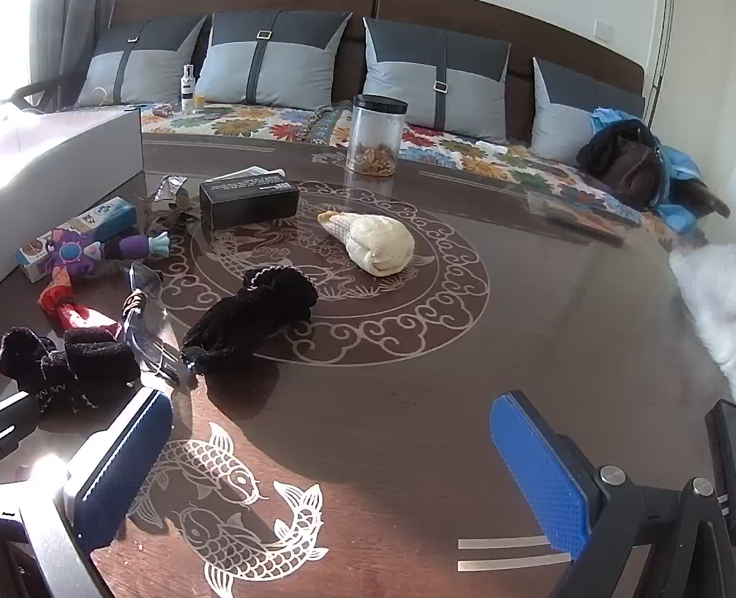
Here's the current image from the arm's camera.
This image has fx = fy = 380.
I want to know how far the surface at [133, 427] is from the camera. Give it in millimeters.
79 millimeters
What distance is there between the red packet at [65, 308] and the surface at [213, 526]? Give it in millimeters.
188 millimeters
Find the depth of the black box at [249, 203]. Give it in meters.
0.382 meters
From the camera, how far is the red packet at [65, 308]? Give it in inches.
8.4 inches
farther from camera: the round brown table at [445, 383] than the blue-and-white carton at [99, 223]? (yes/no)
no
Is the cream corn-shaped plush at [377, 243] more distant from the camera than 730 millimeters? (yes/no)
no
